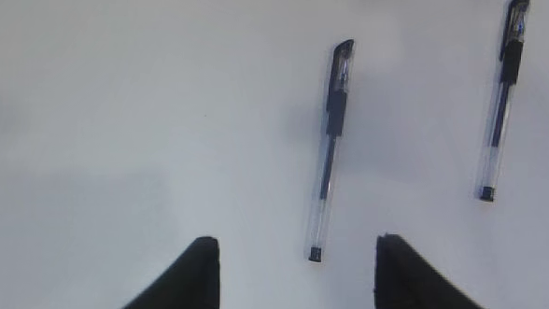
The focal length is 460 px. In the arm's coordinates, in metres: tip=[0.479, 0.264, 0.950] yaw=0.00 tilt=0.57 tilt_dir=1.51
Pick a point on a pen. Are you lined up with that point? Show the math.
Pen: pixel (513, 38)
Where the gripper would land: (283, 250)
Error right in the picture: about 0.158 m
Error up in the picture: about 0.145 m
Picture right, in the arm's axes = (cos(yaw), sin(yaw)) = (cos(0.00), sin(0.00)) = (1.000, 0.000)
Picture up, in the arm's axes = (-sin(yaw), cos(yaw)) = (0.000, 1.000)
Move = error right * picture right + error up * picture up = 0.158 * (1.000, 0.000) + 0.145 * (0.000, 1.000) = (0.158, 0.145) m
Goal = tip + move = (0.479, 0.264) + (0.158, 0.145) = (0.637, 0.409) m
Length of the move = sqrt(0.158^2 + 0.145^2) = 0.214 m
Lined up (within 0.02 m)? 0.214 >= 0.02, so no
